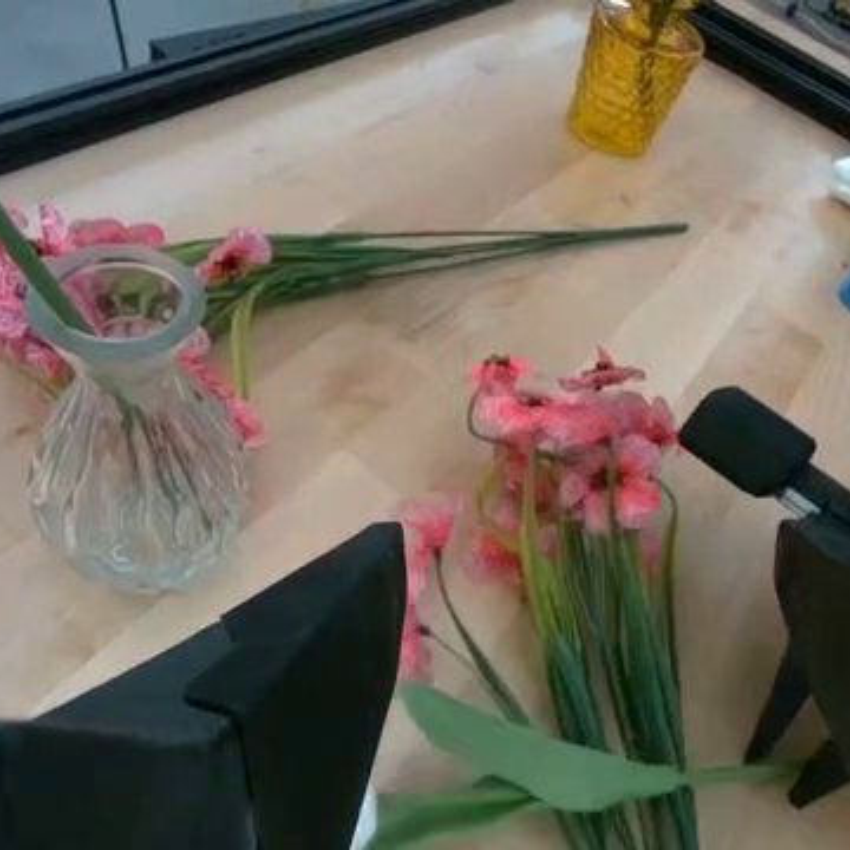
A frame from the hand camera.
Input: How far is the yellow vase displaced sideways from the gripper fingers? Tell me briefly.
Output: Maybe 63mm right.
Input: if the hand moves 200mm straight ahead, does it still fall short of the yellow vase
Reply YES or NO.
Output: YES
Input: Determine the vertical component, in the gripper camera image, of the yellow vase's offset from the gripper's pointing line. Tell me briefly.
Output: About 107mm up.
